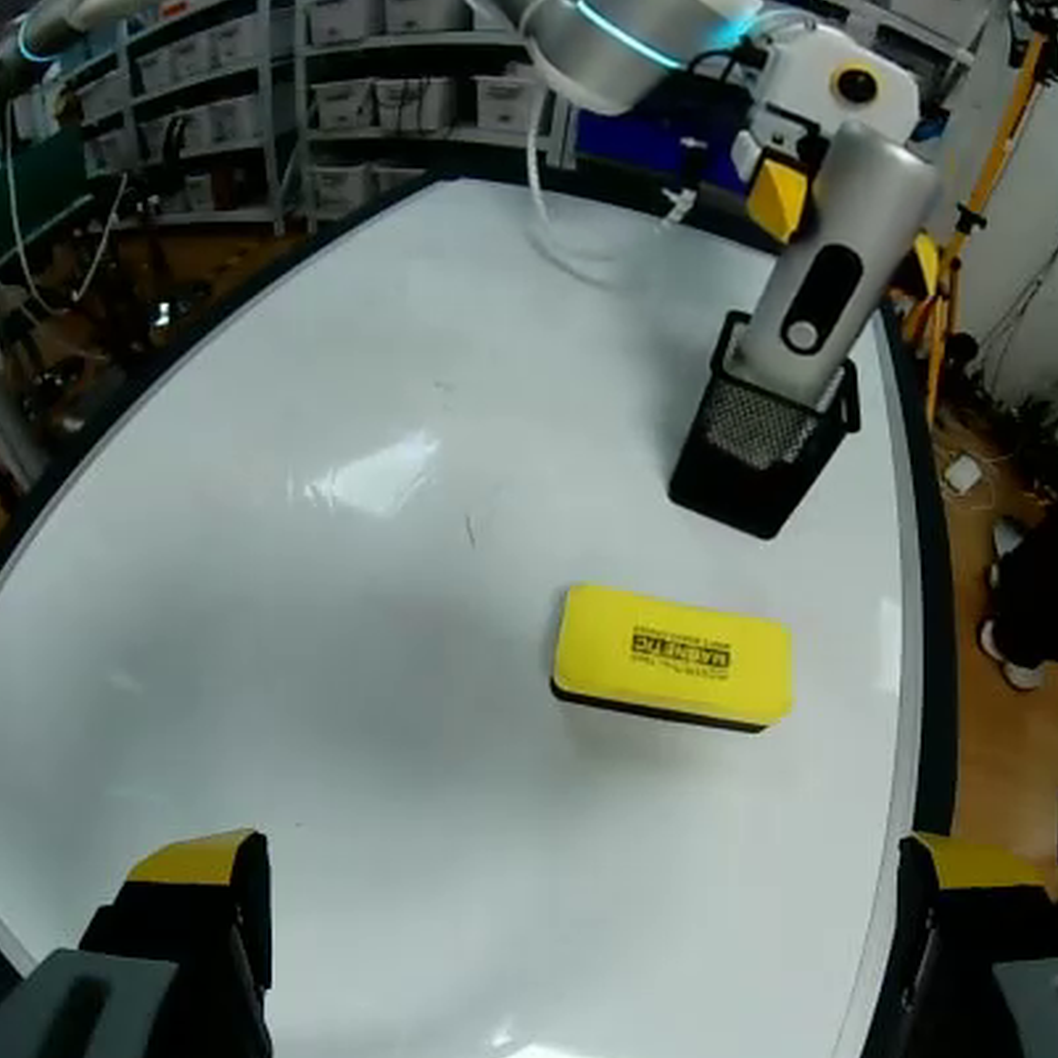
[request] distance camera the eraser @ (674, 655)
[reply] roughly 24.3 centimetres
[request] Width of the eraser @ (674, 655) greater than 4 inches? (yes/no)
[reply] no
